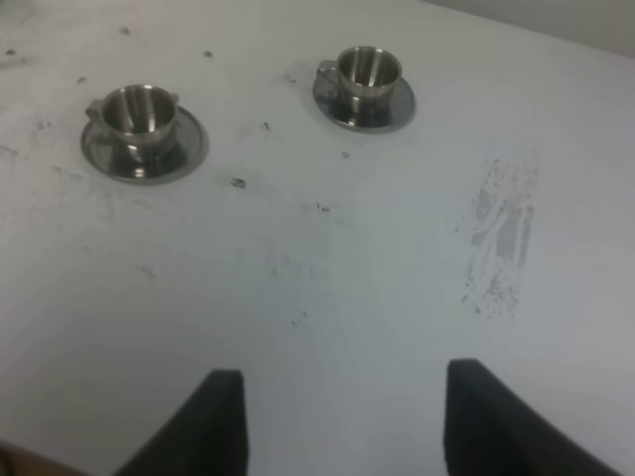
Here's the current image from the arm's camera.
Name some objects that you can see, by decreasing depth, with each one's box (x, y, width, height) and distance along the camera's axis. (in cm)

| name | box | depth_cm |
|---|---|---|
| stainless steel cup | [318, 47, 84, 67] | 55.3 |
| metal saucer | [313, 69, 103, 64] | 55.1 |
| metal saucer | [81, 107, 127, 78] | 48.9 |
| stainless steel cup | [86, 84, 93, 79] | 47.9 |

